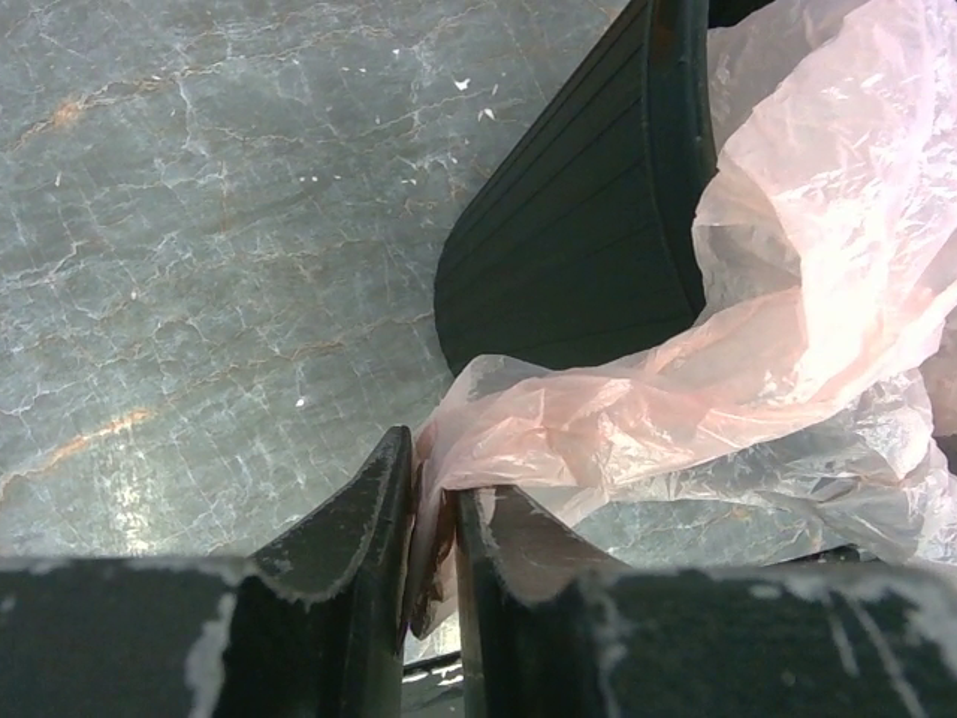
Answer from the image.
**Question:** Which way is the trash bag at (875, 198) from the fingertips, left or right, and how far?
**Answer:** Right 7.8 cm

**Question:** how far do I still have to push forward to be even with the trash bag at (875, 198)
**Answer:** Approx. 1.1 cm

